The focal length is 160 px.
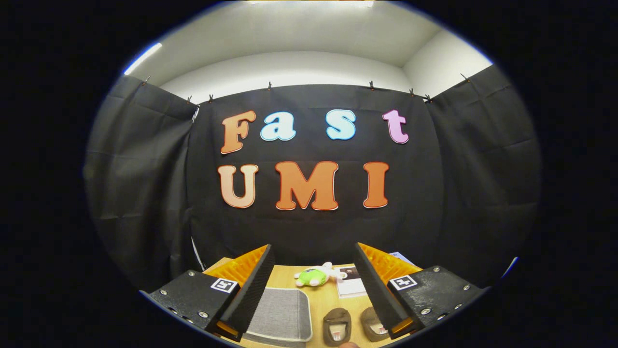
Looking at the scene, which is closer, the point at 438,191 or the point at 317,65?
the point at 438,191

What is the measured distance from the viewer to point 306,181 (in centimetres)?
91.9

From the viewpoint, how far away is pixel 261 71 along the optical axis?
3.750 feet

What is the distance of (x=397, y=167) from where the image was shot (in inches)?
37.27

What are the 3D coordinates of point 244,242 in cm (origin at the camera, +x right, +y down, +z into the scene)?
(-44.8, 46.2, 87.9)

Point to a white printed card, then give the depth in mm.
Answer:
[349,285], 534 mm

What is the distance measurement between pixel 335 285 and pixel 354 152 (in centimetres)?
86.0

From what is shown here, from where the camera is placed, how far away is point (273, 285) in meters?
0.570

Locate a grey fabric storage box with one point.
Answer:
(285,316)

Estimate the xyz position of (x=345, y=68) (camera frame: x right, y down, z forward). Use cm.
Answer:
(31.7, -126.8, 116.9)

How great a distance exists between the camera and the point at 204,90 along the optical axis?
1.094 m

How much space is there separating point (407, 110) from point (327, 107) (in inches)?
26.66

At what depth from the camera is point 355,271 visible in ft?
2.142

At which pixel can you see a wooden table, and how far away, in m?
(321, 297), 0.484 m

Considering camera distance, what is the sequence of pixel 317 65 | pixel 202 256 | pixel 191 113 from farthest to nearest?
pixel 317 65 → pixel 191 113 → pixel 202 256

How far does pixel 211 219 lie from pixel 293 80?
1.434 m

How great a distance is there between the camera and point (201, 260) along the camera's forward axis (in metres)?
0.815

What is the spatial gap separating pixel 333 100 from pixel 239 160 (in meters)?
0.812

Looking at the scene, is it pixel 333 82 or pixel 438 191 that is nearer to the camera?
pixel 438 191

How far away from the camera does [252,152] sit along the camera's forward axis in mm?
946
